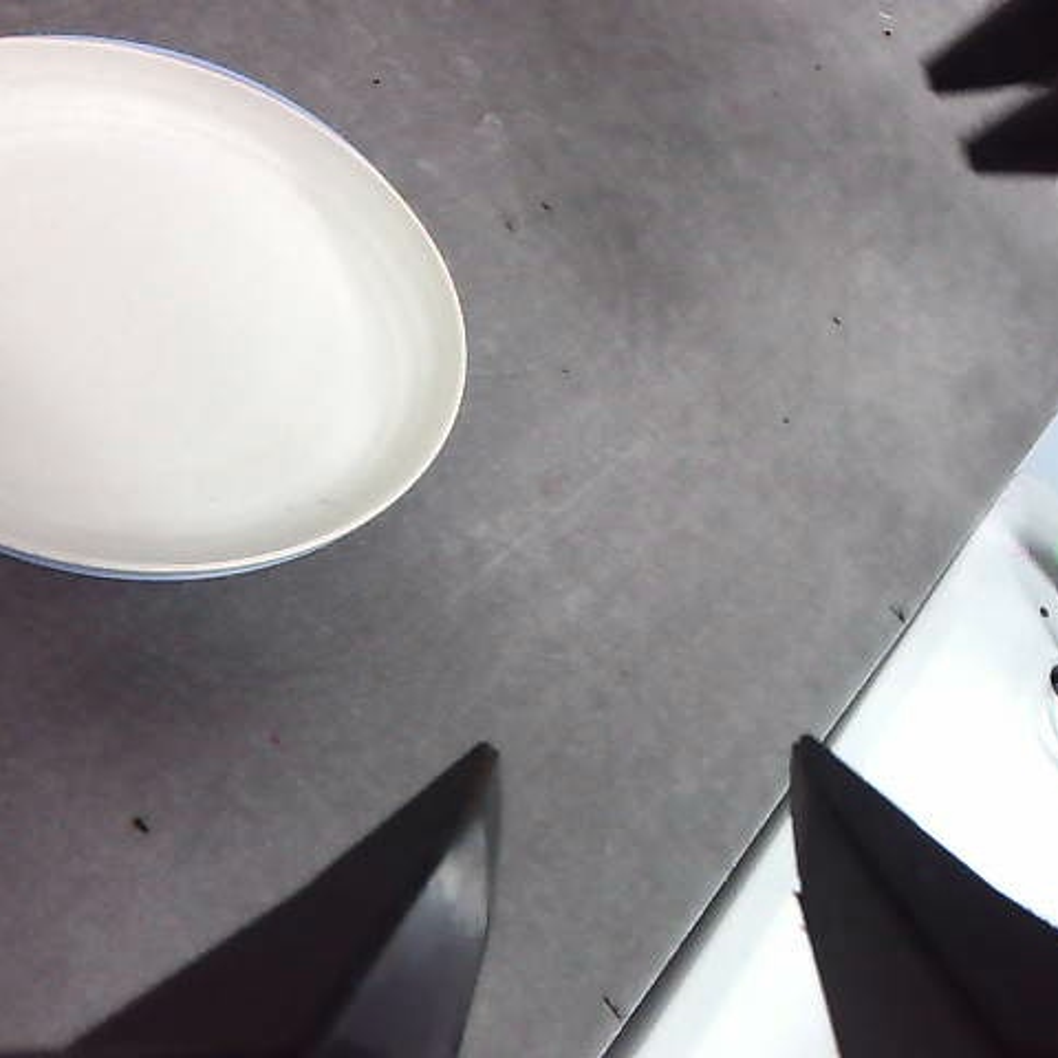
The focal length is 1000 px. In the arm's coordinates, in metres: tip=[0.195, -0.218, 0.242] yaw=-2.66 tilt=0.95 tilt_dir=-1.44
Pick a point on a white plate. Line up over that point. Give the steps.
White plate: pixel (199, 342)
Where the gripper would land: (332, 965)
Error right in the image ≈ -0.076 m
Error up in the image ≈ 0.185 m
Image right, in the arm's axes = (cos(yaw), sin(yaw)) = (cos(-2.66), sin(-2.66)) = (-0.886, -0.463)
Image up, in the arm's axes = (-sin(yaw), cos(yaw)) = (0.463, -0.886)
Move = error right * image right + error up * image up = -0.076 * (-0.886, -0.463) + 0.185 * (0.463, -0.886) = (0.153, -0.129) m
Goal = tip + move = (0.195, -0.218) + (0.153, -0.129) = (0.348, -0.347) m
Length of the move = sqrt(0.153^2 + (-0.129)^2) = 0.200 m
Lined up to begin with (within 0.02 m)? 0.200 >= 0.02, so no
